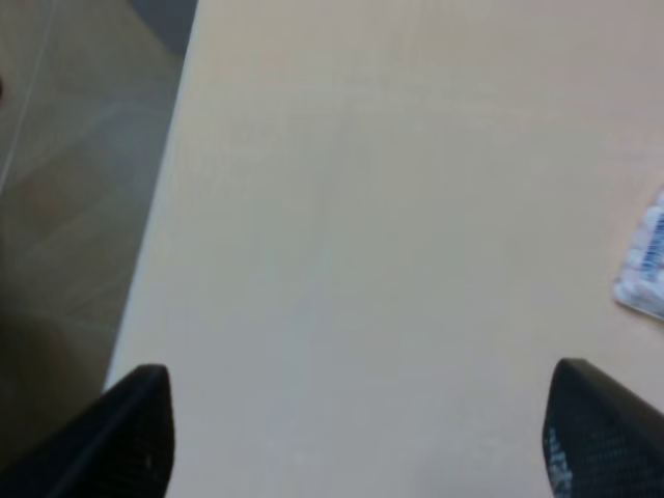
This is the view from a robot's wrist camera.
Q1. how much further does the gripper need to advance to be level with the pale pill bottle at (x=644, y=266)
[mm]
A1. 171 millimetres

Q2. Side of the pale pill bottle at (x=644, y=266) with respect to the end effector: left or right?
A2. Right

